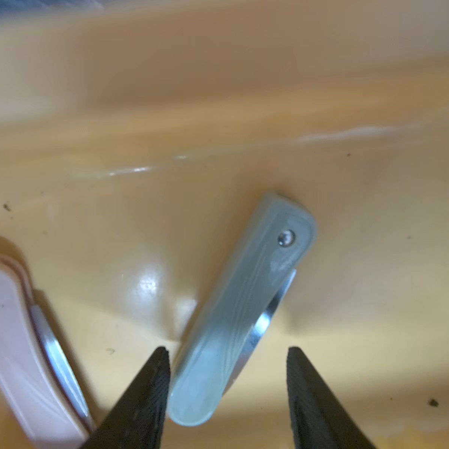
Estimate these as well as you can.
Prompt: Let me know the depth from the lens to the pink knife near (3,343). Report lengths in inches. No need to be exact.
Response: About 4 in

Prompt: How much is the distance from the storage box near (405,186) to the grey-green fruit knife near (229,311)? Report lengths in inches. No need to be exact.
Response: About 3 in

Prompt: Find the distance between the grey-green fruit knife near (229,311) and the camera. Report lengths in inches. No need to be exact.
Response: About 4 in

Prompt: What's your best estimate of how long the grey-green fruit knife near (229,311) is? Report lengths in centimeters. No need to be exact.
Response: About 10 cm

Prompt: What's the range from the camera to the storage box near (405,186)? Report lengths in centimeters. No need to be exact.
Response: About 9 cm

